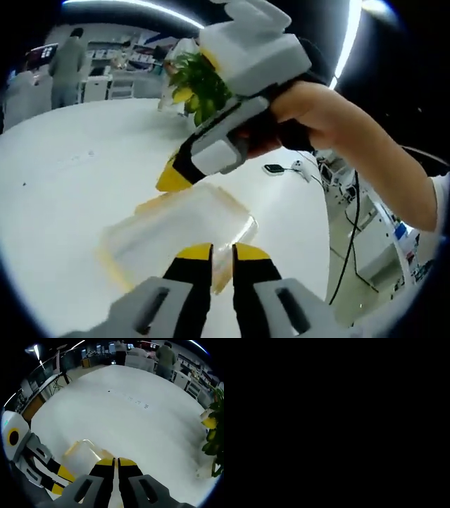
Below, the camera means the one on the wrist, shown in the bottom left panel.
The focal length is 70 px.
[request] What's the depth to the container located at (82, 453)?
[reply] Approximately 20.7 cm.
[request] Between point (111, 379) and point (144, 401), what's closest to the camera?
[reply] Point (144, 401).
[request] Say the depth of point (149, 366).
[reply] Approximately 74.8 cm.
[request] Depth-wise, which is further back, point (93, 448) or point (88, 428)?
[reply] Point (88, 428).
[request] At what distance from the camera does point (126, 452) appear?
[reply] Approximately 20.6 cm.
